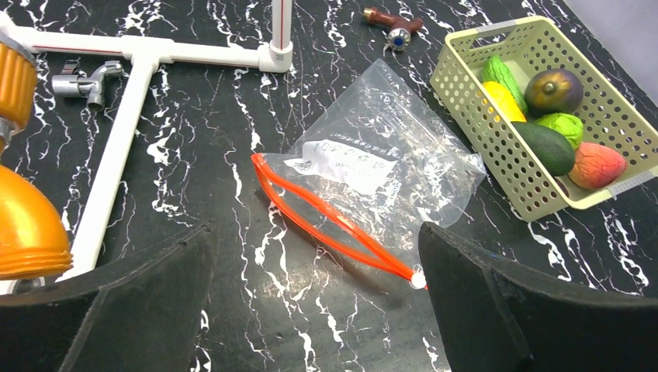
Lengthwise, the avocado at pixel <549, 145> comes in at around 7.4 centimeters.
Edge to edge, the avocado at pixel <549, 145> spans 4.0 centimeters.
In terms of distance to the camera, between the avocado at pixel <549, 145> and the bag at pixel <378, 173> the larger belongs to the avocado.
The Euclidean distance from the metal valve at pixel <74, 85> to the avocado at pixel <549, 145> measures 61.4 centimeters.
